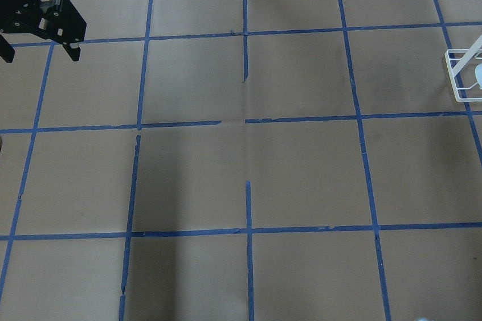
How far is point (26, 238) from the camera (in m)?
0.802
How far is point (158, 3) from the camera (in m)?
1.039
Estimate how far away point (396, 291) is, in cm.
72.6
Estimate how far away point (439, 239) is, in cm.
76.3
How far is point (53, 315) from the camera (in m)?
0.742
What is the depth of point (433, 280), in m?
0.734
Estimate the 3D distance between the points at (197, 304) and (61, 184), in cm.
38.1
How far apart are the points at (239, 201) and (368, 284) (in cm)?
28.6
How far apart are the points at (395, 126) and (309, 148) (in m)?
0.192
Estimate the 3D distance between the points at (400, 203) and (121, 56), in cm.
71.8
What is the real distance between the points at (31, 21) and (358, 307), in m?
0.690
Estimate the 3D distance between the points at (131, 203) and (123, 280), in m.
0.150
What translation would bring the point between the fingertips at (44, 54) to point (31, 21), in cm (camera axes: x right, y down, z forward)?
2.4, -2.5, -8.0
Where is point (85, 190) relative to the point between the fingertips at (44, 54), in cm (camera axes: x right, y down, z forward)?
-5.3, 23.2, 28.9
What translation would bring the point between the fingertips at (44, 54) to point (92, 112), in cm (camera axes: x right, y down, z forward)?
-6.9, 6.6, 36.6
